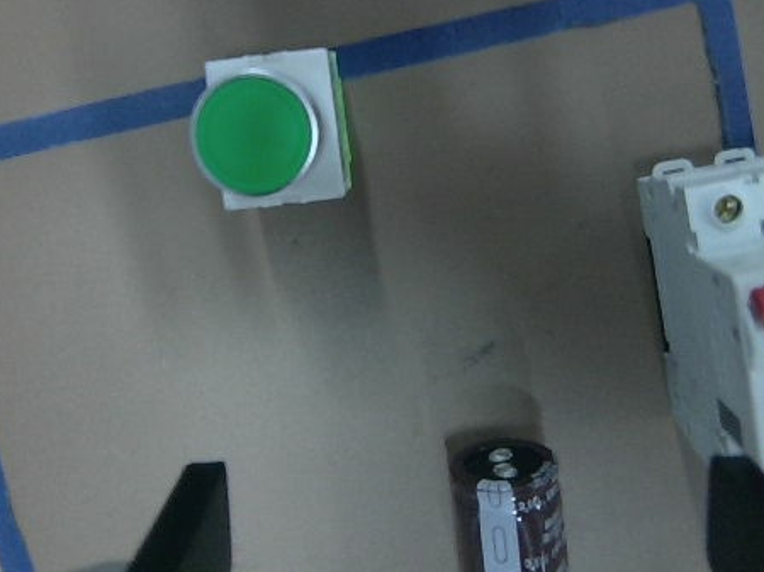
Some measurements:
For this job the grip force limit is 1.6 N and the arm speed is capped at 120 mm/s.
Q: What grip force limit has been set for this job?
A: The grip force limit is 1.6 N.
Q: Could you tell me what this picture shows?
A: A tan surface marked with blue tape holds a green push button on a white base, a dark cylindrical capacitor and a white electrical module at the right, with dark gripper fingers at the bottom corners.
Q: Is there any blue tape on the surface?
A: Yes, there is.
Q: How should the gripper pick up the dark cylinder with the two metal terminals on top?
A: Grip it gently around its sides and keep clear of the two terminals, in case it still holds a charge.
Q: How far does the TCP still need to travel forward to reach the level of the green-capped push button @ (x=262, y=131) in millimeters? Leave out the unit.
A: 13
